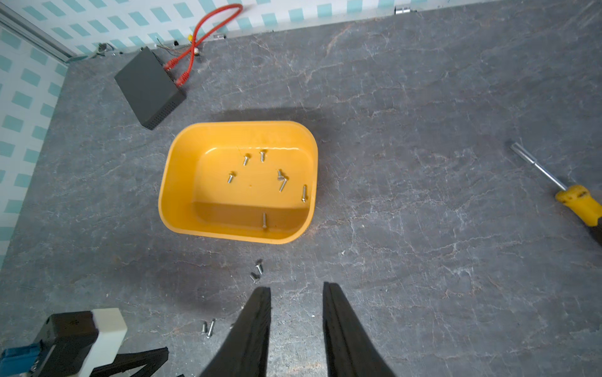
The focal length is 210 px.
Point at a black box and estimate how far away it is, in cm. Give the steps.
Location: (153, 96)
Edge pixels: (128, 103), (167, 74)
Apparent size = √((167 - 128)² + (103 - 74)²) = 49 px
Physical size ≈ 10.2 cm
Distance = focal length · physical size / apparent size = 210 · 10.2 / 49 = 43.7 cm
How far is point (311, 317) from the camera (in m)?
0.307
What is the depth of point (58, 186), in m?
0.472
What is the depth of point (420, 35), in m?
0.370
